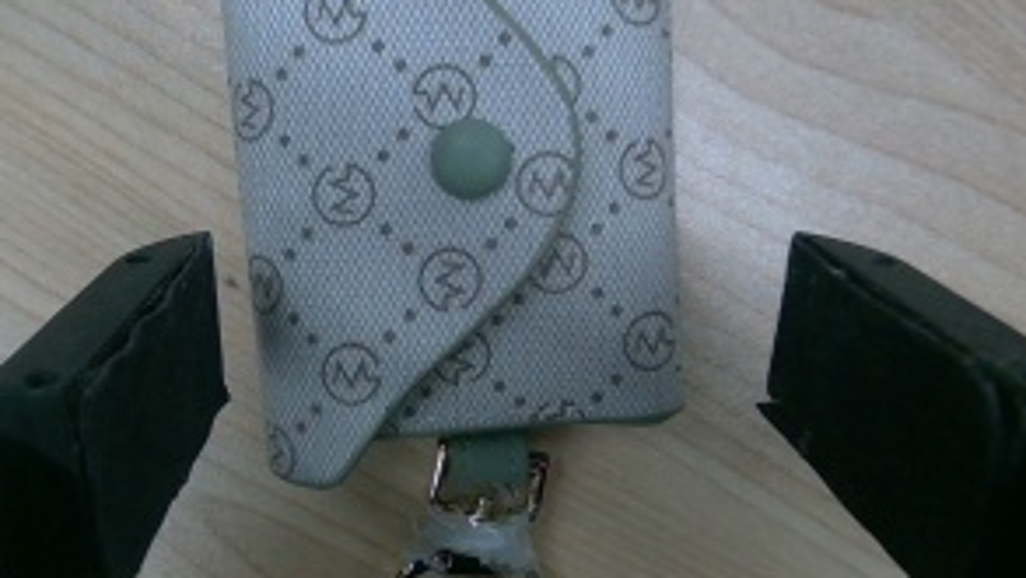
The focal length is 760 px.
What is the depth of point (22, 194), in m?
0.128
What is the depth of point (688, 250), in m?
0.128
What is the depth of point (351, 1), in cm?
10.1
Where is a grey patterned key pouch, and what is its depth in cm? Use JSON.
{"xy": [453, 124], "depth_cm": 10.1}
